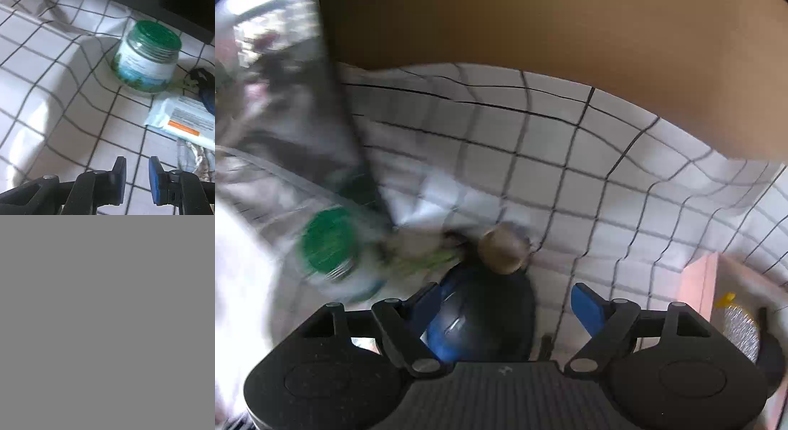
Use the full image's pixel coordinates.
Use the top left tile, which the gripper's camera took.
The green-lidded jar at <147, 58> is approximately 0.08 meters in width.
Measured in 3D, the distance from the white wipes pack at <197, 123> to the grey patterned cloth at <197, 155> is 0.05 meters.
